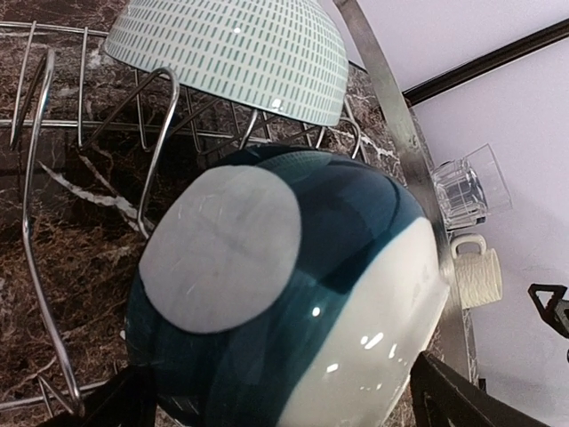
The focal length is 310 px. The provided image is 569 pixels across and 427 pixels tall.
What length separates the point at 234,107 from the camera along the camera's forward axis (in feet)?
0.712

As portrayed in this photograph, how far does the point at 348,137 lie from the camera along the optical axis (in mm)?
327

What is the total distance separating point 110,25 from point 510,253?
0.756 metres

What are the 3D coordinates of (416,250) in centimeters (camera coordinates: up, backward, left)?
(-0.8, -6.7, -3.3)

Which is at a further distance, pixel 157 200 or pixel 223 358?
pixel 157 200

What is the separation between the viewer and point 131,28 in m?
0.079

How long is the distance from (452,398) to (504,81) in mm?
713

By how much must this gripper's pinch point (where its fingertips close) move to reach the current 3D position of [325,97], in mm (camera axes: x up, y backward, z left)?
(95, -9, -15)

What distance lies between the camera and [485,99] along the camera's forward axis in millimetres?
534

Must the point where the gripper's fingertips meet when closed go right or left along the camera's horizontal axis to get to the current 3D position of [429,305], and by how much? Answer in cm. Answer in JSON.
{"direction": "right", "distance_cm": 3.5}

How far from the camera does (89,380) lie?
10.7 centimetres

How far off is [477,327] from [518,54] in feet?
2.064

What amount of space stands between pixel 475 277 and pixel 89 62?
1.774 ft

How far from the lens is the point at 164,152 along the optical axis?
0.550 ft

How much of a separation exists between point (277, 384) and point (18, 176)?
14.4 centimetres

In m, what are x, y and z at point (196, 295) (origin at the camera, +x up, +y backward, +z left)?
(-0.016, -0.057, 0.016)

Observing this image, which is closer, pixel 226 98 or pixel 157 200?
pixel 226 98

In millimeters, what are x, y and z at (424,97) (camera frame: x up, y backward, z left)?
(274, -621, -345)

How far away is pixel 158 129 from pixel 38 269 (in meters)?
0.104

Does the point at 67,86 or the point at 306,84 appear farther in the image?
the point at 67,86

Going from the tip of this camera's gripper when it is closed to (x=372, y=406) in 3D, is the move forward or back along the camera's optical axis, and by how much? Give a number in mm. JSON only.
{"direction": "back", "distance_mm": 38}

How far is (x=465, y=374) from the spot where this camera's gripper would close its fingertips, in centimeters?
10.2

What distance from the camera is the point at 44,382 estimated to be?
0.298 ft

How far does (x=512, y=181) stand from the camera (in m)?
0.516

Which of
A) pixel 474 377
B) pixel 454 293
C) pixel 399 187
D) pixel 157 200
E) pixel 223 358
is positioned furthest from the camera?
pixel 474 377

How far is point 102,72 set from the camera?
0.149 meters

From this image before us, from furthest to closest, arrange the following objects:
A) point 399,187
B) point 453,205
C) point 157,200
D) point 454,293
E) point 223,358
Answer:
point 453,205
point 157,200
point 454,293
point 399,187
point 223,358
